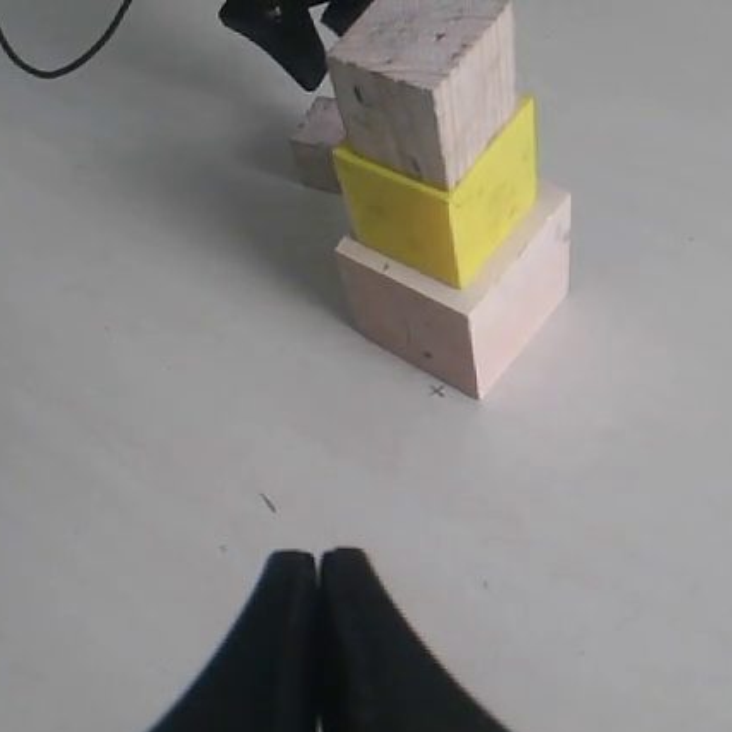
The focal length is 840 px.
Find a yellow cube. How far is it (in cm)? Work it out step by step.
Position in the image: (441, 232)
Endpoints: (353, 228), (537, 181)
Span in pixels = √((537 - 353)² + (228 - 181)²) = 190 px
True span ≈ 8.5 cm
Depth = focal length × true span / span in pixels = 840 × 8.5 / 190 = 37.6 cm
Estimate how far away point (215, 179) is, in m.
0.572
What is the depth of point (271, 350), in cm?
49.1
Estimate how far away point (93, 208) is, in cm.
58.5
